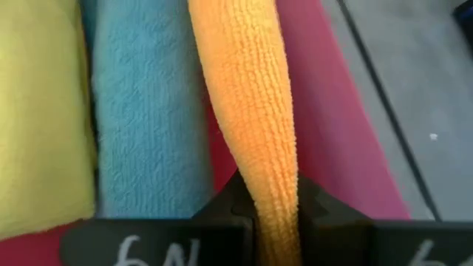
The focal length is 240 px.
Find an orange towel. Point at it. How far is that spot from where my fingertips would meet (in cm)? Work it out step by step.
Where the fingertips would meet: at (259, 172), depth ≈ 10.9 cm
Orange towel: at (273, 222), depth ≈ 6.7 cm
Ahead = object depth − fingertip depth = 6.7 − 10.9 = -4.2 cm
Right of the fingertips ≈ 0.0 cm
Down from the fingertips ≈ 0.7 cm
Straight-line distance = √(ahead² + right² + down²) = √((-4.2)² + 0.0² + 0.7²) = 4.3 cm
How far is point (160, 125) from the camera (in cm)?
9.6
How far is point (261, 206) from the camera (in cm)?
7.1
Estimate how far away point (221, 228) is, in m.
0.037
